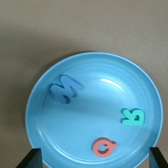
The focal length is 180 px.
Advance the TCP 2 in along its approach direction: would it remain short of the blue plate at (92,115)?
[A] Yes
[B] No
[A]

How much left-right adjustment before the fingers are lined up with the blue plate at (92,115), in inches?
Left 0.4 in

